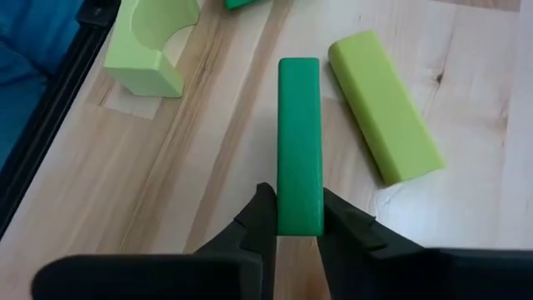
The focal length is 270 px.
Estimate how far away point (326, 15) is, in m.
0.16
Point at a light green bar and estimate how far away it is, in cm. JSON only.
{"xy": [385, 104], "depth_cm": 12.4}
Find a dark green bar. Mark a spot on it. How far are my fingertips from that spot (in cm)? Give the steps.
Where the fingertips would meet: pixel (296, 197), depth: about 10.9 cm
Dark green bar: pixel (301, 138), depth: about 8.7 cm
Ahead = object depth - fingertip depth = 8.7 - 10.9 = -2.2 cm
Right of the fingertips: about -0.1 cm
Down from the fingertips: about -2.3 cm
Total distance = sqrt(ahead^2 + right^2 + down^2) = sqrt((-2.2)^2 + (-0.1)^2 + (-2.3)^2) = 3.2 cm
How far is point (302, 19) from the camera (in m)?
0.16
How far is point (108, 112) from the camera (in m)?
0.15
